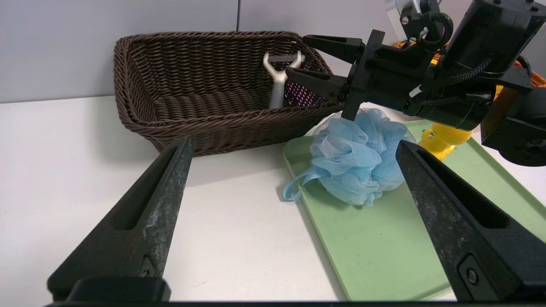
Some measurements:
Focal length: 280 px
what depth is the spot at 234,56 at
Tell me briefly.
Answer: Measured from the camera, the spot at 234,56 is 45.8 cm away.
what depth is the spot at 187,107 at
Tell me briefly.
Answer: Measured from the camera, the spot at 187,107 is 44.8 cm away.
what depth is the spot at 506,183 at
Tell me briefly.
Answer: Measured from the camera, the spot at 506,183 is 46.6 cm away.
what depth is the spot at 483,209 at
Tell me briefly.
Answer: Measured from the camera, the spot at 483,209 is 8.3 cm away.
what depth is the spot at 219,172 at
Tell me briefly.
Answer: Measured from the camera, the spot at 219,172 is 39.1 cm away.
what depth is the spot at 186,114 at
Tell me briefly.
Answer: Measured from the camera, the spot at 186,114 is 43.7 cm away.
